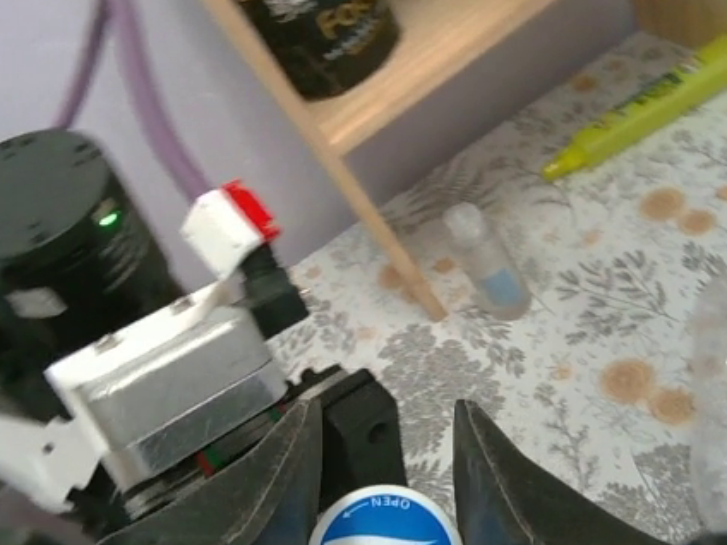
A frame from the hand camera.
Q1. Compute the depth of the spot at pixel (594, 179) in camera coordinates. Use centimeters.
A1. roughly 65.1 cm

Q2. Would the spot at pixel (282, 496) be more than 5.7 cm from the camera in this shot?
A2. yes

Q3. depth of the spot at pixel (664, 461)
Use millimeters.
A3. roughly 441 mm

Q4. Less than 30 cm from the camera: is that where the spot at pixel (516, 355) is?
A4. no

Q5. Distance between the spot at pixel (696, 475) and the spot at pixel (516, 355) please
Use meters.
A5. roughly 0.195 m

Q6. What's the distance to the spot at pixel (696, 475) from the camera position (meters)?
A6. roughly 0.389 m

